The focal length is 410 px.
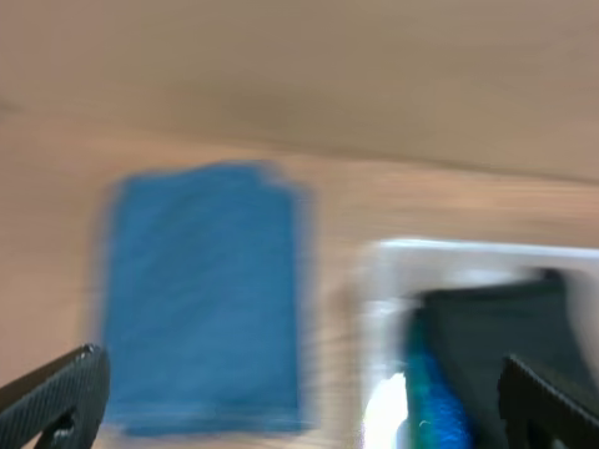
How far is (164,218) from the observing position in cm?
49.8

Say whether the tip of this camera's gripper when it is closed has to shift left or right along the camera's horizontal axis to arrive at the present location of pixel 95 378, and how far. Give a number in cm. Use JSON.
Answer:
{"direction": "left", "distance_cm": 4.6}

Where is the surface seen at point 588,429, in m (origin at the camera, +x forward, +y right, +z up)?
(0.065, 0.048, -0.034)

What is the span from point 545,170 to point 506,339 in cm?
30.2

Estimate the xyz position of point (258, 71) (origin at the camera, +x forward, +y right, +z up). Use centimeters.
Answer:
(47.6, -4.8, 17.9)

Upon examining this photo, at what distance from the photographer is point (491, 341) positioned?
397mm

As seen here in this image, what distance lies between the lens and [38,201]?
1.771 ft

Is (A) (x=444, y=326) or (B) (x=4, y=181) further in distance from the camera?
(B) (x=4, y=181)

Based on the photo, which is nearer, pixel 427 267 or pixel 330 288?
pixel 427 267

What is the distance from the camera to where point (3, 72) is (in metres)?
0.513

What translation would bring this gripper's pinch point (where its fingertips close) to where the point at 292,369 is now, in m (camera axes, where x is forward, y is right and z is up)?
(0.320, -0.007, -0.115)

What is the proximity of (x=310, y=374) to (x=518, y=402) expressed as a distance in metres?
0.373

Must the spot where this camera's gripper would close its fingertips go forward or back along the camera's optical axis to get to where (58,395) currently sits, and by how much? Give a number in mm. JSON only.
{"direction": "back", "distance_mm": 19}

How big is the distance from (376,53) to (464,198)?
238 millimetres

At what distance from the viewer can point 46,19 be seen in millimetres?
439

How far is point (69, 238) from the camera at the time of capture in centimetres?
51.2

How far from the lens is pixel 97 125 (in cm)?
58.2

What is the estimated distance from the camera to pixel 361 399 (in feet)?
1.398

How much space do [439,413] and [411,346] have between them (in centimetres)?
6.9

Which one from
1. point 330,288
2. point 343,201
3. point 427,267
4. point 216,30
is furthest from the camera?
point 343,201

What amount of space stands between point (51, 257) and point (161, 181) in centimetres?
16.2

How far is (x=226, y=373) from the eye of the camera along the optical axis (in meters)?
0.396

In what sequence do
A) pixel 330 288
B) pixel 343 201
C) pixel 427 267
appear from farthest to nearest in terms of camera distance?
pixel 343 201 → pixel 330 288 → pixel 427 267

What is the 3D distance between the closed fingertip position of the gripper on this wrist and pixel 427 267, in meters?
0.321

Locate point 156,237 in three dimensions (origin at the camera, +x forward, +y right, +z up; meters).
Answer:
(0.484, -0.170, -0.016)

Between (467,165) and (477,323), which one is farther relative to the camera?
(467,165)

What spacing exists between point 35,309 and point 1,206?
6.51 inches
